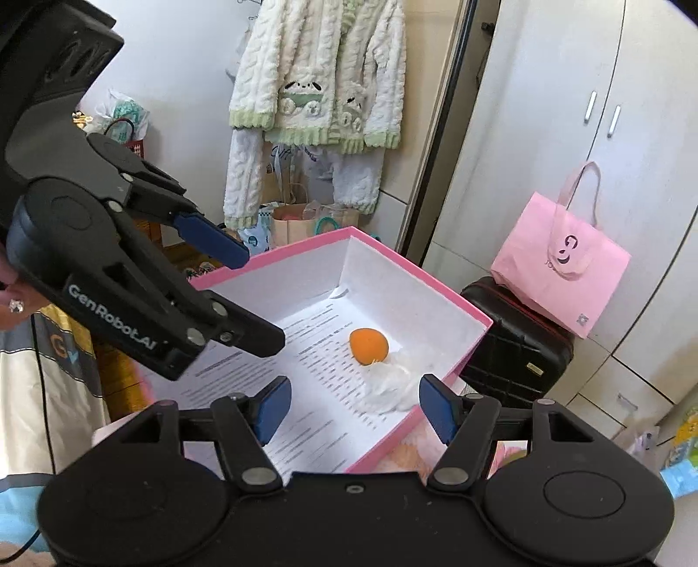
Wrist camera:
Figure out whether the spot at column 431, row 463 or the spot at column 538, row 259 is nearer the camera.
the spot at column 431, row 463
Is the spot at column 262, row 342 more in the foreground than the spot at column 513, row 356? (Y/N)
Y
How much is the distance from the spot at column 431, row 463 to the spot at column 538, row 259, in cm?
63.9 cm
